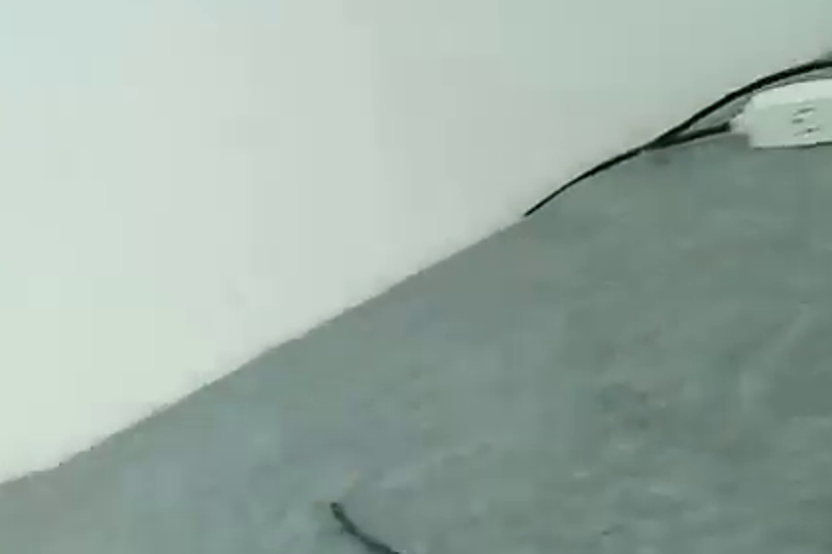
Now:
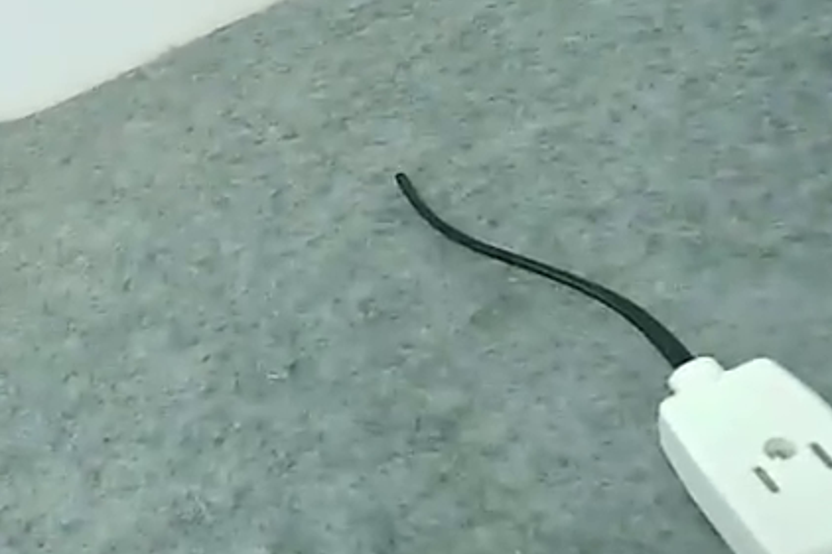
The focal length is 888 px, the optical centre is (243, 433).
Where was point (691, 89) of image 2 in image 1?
[530, 430]
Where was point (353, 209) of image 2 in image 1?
[304, 531]
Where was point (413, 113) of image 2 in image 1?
[340, 454]
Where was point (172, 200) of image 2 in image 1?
[169, 529]
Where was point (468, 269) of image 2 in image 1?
out of view
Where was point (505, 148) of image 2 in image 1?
[408, 478]
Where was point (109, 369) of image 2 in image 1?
out of view
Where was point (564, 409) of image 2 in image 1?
out of view
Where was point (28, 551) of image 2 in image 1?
out of view
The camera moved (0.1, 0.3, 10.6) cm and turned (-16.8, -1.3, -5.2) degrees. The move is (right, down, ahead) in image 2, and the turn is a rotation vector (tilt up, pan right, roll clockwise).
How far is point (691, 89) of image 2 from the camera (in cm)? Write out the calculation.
Same point in image 1: (530, 430)
Lens distortion: small
With the camera's turn undone = (530, 430) rotated by (16.8, 1.3, 5.2) degrees = (576, 190)
Parallax in x = 576 - 691 = -115 px
Pixels from centre = 576 - 243 = 333 px
Depth = (focal length * move right - pixels from centre * move ahead) / parallax = (888 * 0.1 - 333 * 10.6) / (-115) = (88.8 - 3529.8) / (-115) = -3441 / (-115) = 29.9 cm
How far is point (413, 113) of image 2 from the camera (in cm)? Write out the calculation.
Same point in image 1: (340, 454)
Lens distortion: small
With the camera's turn undone = (340, 454) rotated by (16.8, 1.3, 5.2) degrees = (374, 198)
Parallax in y = 198 - 113 = 85 px
Pixels from centre = 198 - 433 = -235 px
Depth = (focal length * move down - pixels from centre * move ahead) / parallax = (888 * 0.3 - (-235) * 10.6) / 85 = (266.4 - (-2491)) / 85 = 2757.4 / 85 = 32.4 cm
